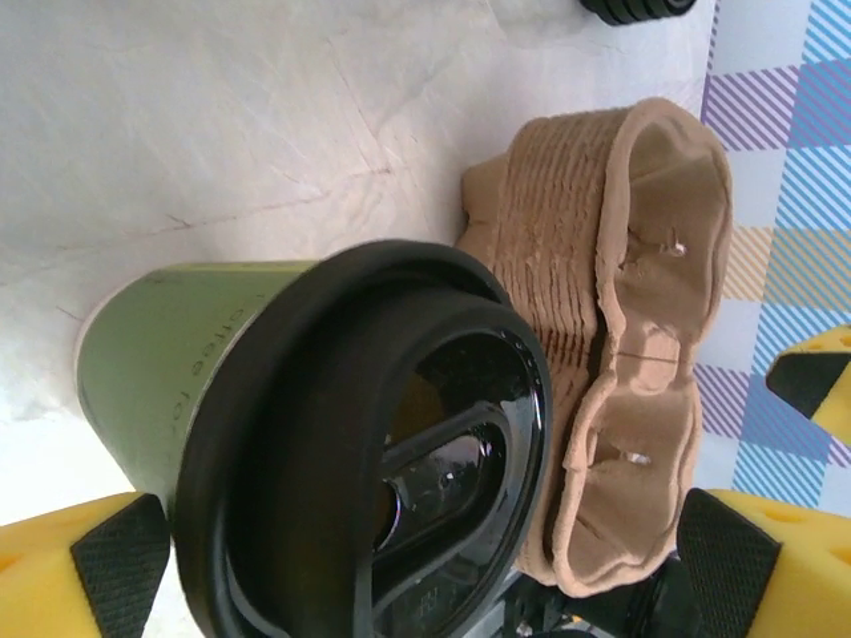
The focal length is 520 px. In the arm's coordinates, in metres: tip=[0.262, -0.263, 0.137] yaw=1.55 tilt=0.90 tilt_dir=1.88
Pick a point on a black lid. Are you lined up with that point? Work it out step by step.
Black lid: at (364, 452)
Going straight down, the gripper lands at: (137, 385)
Offset right in the picture ≈ -0.016 m (as if seen from straight overhead; perspective puts the point's pixel right of the landing spot)
Offset up in the picture ≈ 0.020 m (as if seen from straight overhead; perspective puts the point's pixel below the landing spot)
Picture right, in the arm's axes = (cos(yaw), sin(yaw)) = (cos(1.55), sin(1.55)) = (0.021, 1.000)
Picture up, in the arm's axes = (-sin(yaw), cos(yaw)) = (-1.000, 0.021)
Move = offset right × picture right + offset up × picture up = -0.016 × (0.021, 1.000) + 0.020 × (-1.000, 0.021) = (-0.020, -0.016) m
New position = tip + move = (0.262, -0.263) + (-0.020, -0.016) = (0.242, -0.279) m
Distance to move = √((-0.020)² + (-0.016)²) = 0.026 m
Lined up (within 0.02 m)? 0.026 ≥ 0.02, so no
